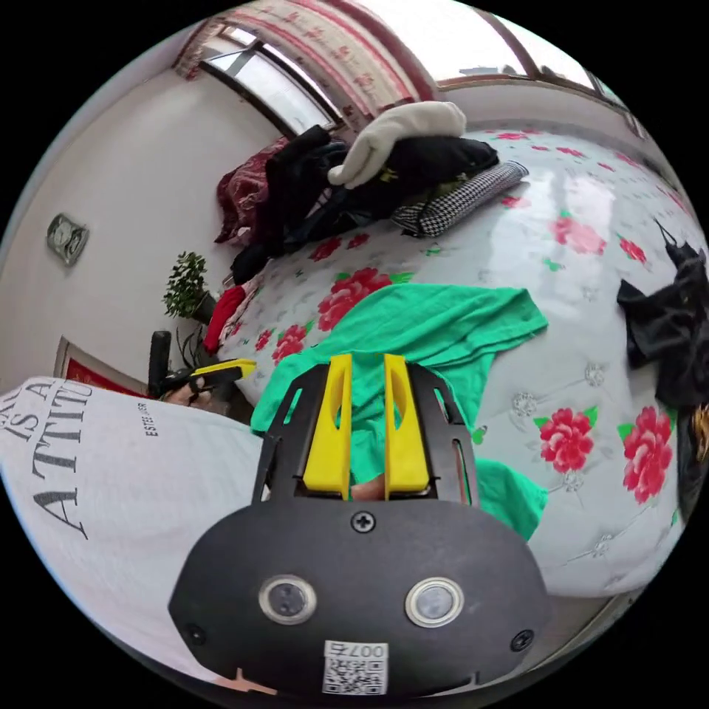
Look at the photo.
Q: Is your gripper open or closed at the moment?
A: My gripper is open, with a gap between its two yellow fingers.
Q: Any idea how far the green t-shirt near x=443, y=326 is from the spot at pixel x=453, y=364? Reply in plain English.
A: Around 0.062 m, point to point.
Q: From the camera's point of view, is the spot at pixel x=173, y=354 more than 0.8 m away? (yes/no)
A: yes
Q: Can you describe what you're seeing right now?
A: I see a green garment lying on a floral-patterned surface in front of my gripper, with a pile of clothes behind it, a potted plant, windows, and a person in a white shirt to the left.
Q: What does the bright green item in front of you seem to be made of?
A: It seems to be made of soft fabric.
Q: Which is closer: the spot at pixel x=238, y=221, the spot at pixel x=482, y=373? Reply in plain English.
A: Pretty sure it's the spot at pixel x=482, y=373.
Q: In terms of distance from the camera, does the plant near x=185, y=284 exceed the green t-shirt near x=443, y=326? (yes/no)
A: yes
